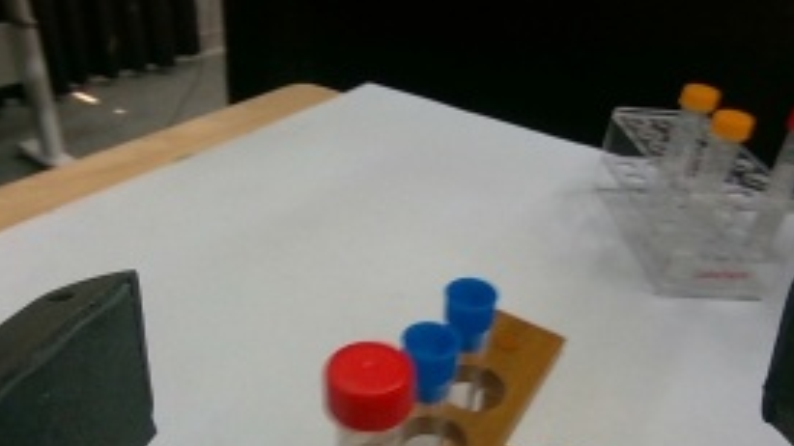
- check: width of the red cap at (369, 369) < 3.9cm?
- yes
